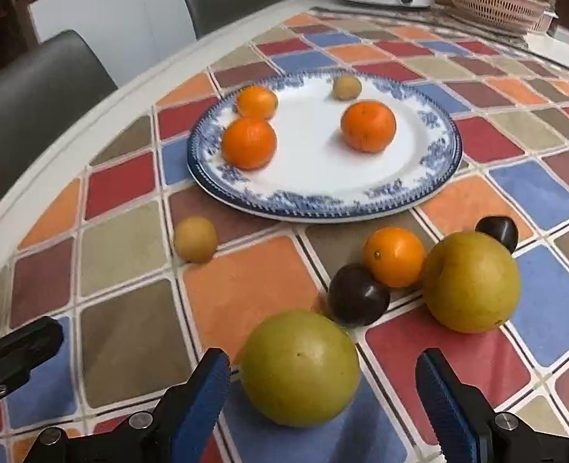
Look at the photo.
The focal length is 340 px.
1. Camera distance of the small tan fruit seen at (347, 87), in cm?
About 29.0 cm from the camera.
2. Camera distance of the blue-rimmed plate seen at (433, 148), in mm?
The camera is 231 mm from the blue-rimmed plate seen at (433, 148).
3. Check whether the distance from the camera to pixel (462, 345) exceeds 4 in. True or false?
True.
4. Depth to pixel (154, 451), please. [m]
Pixel (154, 451) sits about 0.066 m away.
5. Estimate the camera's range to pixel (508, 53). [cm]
43.4 cm from the camera.
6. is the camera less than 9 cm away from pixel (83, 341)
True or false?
False.
